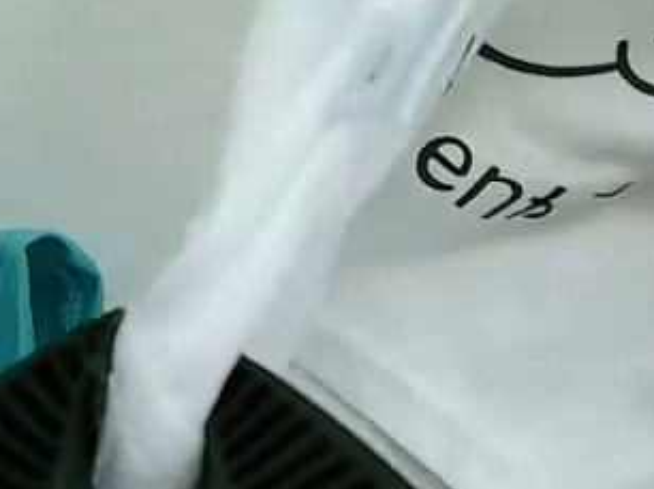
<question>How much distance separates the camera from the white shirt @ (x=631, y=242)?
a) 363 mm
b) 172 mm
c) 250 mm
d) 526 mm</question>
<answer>c</answer>
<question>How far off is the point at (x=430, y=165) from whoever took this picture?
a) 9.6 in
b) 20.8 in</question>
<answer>a</answer>
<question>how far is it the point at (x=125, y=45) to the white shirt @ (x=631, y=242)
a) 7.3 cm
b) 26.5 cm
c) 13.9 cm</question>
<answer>c</answer>
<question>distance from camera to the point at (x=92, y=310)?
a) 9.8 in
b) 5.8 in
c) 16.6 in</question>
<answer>a</answer>
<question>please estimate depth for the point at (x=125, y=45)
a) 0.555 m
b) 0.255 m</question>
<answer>b</answer>
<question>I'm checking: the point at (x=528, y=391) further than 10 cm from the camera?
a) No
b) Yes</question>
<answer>b</answer>
